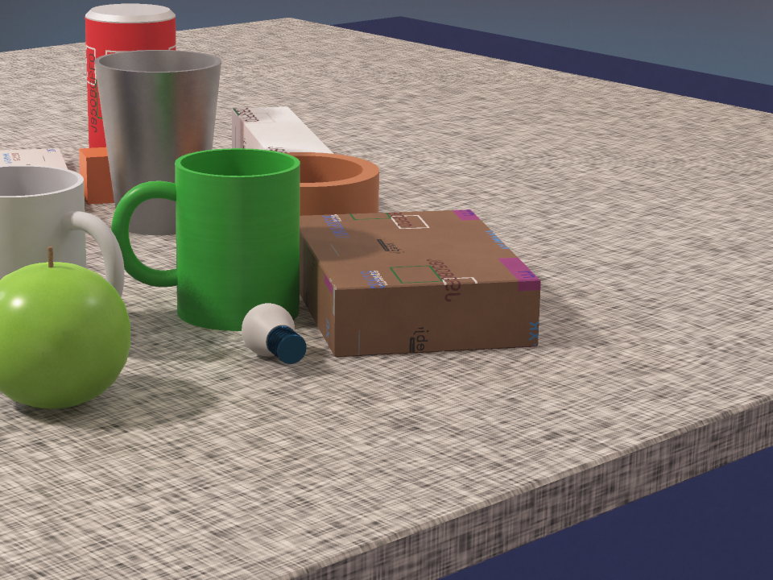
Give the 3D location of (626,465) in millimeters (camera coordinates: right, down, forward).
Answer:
(115, 84, 907)

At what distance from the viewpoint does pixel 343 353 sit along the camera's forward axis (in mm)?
1026

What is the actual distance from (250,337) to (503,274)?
0.478ft

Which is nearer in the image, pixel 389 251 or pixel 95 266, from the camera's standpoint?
pixel 389 251

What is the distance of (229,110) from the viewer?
164.5 centimetres

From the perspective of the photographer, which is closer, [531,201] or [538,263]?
[538,263]

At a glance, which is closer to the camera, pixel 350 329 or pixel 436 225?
pixel 350 329

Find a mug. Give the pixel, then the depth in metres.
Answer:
(225, 234), 1.050 metres

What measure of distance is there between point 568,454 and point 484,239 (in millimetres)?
242

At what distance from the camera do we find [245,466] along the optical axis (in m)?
0.88

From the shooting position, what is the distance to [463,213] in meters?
1.17

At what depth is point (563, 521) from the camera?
2.897ft

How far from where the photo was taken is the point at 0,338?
91.0 centimetres

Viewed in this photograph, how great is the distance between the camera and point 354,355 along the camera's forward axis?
40.46 inches

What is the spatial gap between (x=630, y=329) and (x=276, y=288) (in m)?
0.20

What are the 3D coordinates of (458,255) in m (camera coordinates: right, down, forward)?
(0.041, -0.020, 1.079)

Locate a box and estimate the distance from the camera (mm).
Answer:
[415,283], 1024 mm

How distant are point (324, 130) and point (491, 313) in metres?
0.57

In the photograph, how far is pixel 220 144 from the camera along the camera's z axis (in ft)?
4.98
